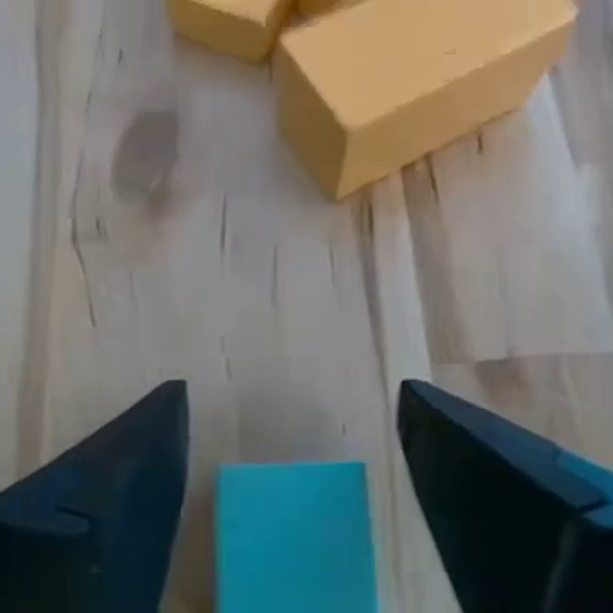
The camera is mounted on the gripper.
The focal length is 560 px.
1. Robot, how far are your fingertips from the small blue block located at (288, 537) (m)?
0.03 m
